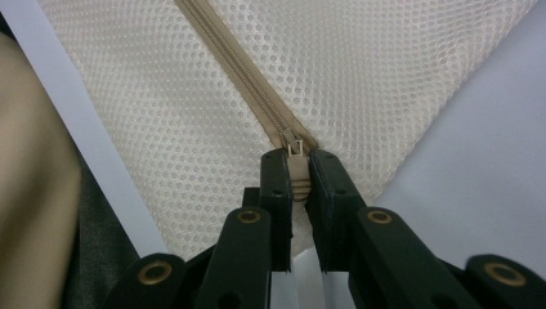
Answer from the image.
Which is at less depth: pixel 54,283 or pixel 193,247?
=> pixel 193,247
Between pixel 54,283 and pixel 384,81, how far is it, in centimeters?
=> 23.5cm
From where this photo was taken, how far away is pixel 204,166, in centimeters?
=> 11.3cm
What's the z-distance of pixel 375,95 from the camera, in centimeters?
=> 12.2cm
